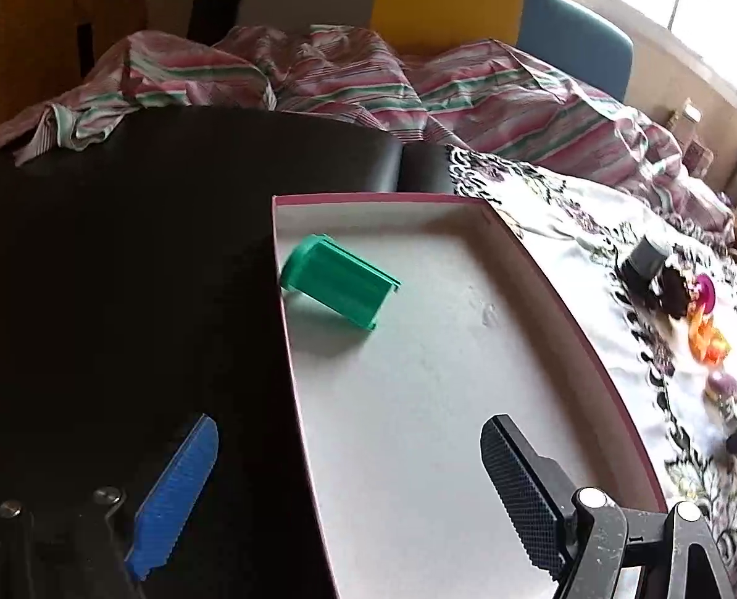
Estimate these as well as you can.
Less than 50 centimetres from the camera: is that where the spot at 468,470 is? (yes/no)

Yes.

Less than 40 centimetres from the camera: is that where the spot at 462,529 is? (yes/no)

Yes.

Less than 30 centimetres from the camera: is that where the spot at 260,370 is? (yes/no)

Yes.

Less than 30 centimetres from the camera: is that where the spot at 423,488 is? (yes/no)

Yes.

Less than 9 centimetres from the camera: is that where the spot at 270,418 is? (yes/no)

No.

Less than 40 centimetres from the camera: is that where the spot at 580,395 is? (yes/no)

Yes.

